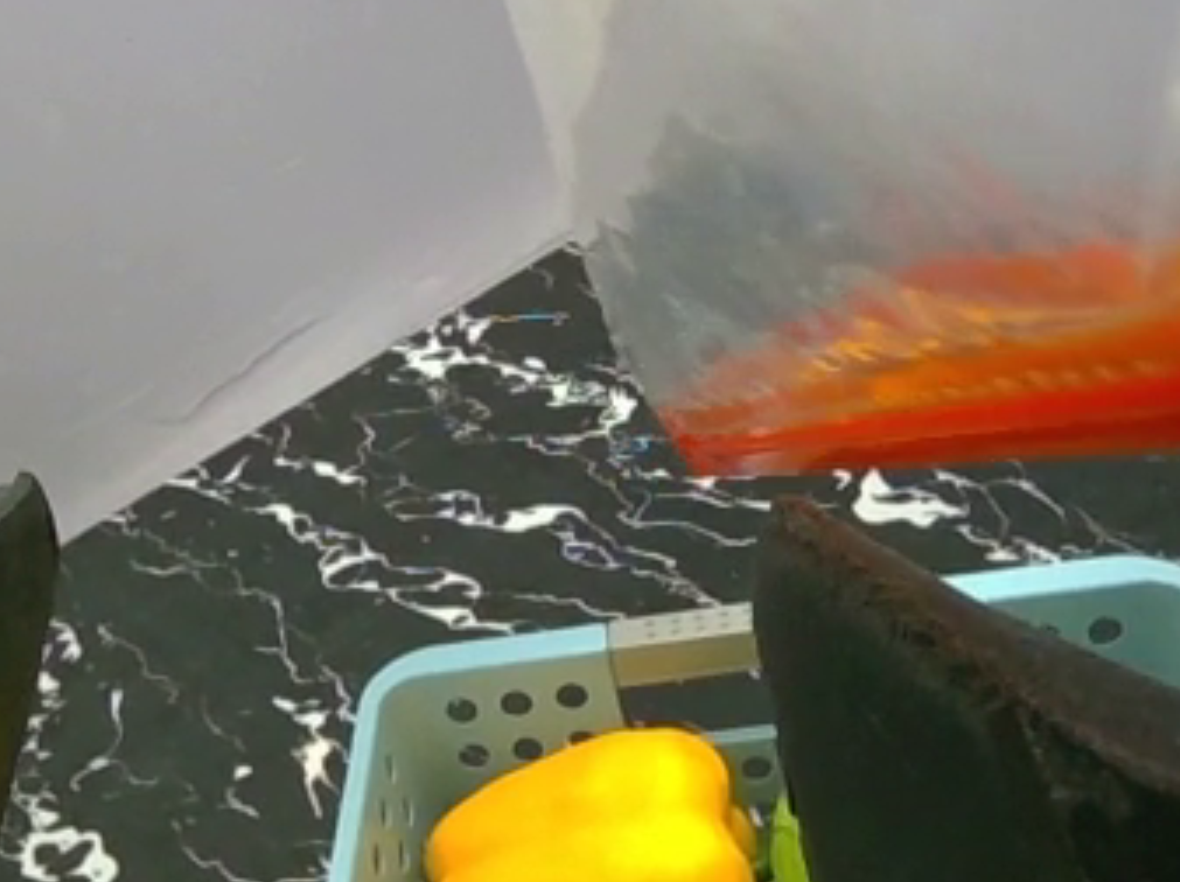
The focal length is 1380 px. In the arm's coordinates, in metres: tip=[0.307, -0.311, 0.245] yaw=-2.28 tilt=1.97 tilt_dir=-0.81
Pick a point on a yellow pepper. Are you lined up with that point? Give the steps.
Yellow pepper: pixel (597, 869)
Going straight down, the gripper lands: below the image
Offset right in the image ≈ 0.007 m
Offset up in the image ≈ 0.104 m
Image right, in the arm's axes = (cos(yaw), sin(yaw)) = (cos(-2.28), sin(-2.28)) = (-0.651, -0.759)
Image up, in the arm's axes = (-sin(yaw), cos(yaw)) = (0.759, -0.651)
Move = offset right · image right + offset up · image up = 0.007 · (-0.651, -0.759) + 0.104 · (0.759, -0.651) = (0.074, -0.073) m
New position = tip + move = (0.307, -0.311) + (0.074, -0.073) = (0.381, -0.384) m
Distance to move = √(0.074² + (-0.073)²) = 0.104 m
Lined up (within 0.02 m)? 0.104 ≥ 0.02, so no
